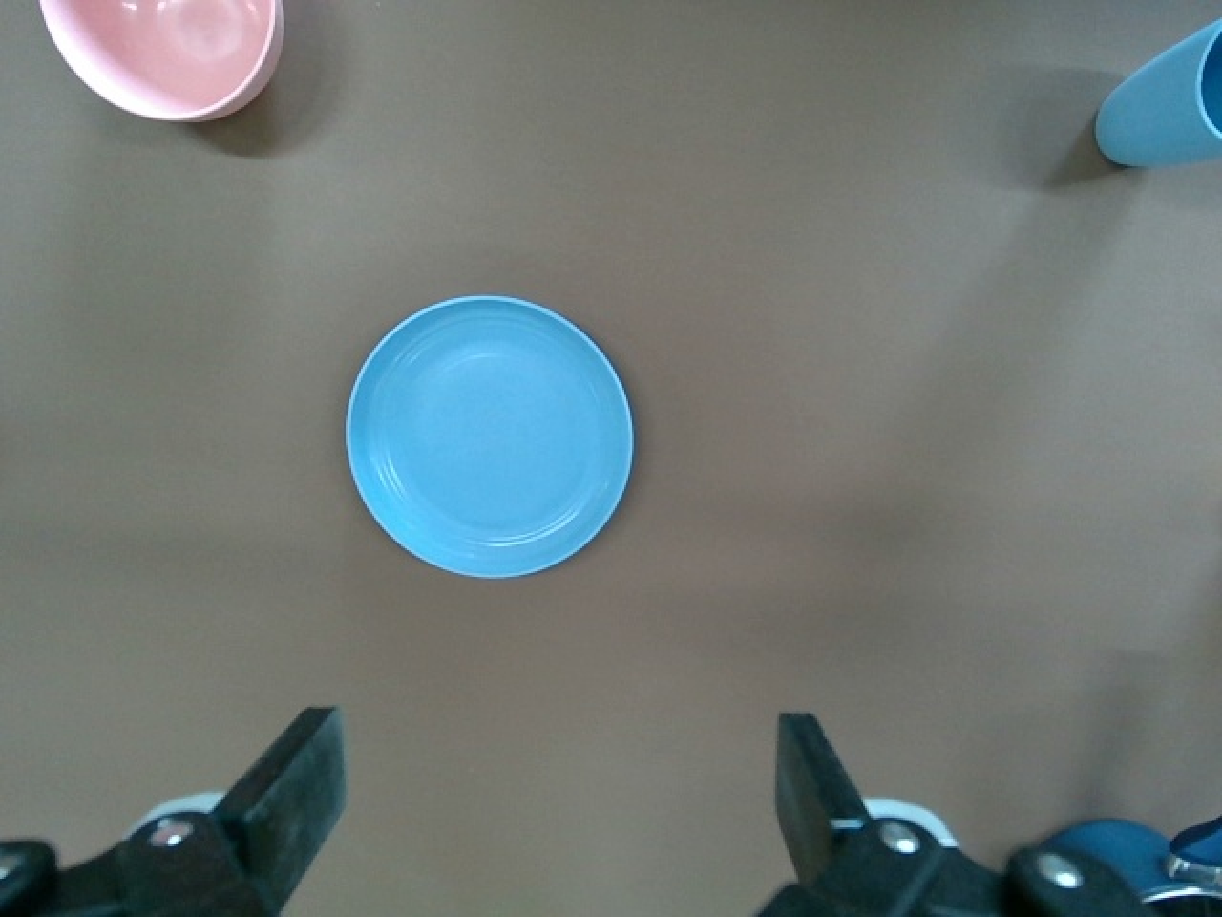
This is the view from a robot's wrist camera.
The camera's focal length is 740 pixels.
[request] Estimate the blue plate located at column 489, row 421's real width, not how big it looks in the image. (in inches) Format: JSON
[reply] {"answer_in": 7.9}
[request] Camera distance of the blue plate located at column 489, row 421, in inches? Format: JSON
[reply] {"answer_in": 21.0}
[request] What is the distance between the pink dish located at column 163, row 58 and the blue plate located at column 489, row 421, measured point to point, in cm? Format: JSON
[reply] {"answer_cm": 31.3}
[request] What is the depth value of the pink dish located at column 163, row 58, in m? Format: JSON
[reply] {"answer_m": 0.473}
